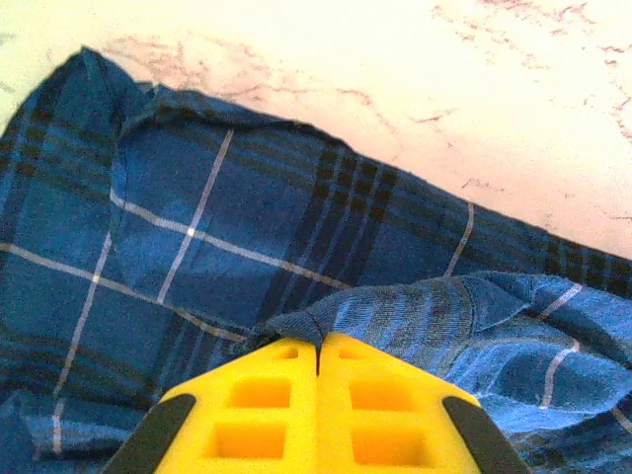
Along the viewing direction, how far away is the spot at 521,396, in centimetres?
Approx. 17.1 cm
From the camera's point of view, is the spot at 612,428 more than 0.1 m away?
Yep
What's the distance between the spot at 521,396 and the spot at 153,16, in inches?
Approx. 9.8 in
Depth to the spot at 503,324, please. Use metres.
Approx. 0.162 m
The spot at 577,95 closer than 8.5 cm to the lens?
Nope
